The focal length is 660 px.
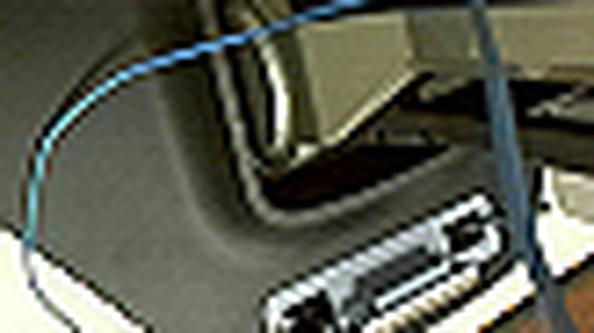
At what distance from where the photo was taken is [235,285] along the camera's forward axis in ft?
1.552

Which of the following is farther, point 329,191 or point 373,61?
point 329,191

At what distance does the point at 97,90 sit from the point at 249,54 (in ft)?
0.328

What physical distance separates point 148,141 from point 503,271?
1.100 ft

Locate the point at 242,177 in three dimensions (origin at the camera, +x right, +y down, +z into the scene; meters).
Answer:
(-0.036, 0.007, 0.433)

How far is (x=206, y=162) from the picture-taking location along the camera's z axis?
0.439m

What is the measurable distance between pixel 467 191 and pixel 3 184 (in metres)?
0.364

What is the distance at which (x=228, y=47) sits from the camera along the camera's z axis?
1.344ft

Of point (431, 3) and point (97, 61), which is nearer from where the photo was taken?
point (431, 3)

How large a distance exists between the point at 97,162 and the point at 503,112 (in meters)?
0.276

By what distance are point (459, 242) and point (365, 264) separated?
0.094 meters

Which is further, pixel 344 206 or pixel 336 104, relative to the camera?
pixel 344 206

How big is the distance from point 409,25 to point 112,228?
236 mm

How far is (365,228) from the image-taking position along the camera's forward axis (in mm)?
516

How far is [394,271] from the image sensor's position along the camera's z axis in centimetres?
52.9

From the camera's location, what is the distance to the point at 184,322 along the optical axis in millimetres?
458

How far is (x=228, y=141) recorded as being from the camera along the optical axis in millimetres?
426

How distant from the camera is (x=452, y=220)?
1.835 feet

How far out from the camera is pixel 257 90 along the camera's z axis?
1.330 ft

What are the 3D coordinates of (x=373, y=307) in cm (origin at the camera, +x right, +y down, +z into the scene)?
(5.5, 10.3, 49.8)

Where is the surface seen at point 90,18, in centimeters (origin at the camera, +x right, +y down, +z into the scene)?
(-13.2, -9.5, 40.7)
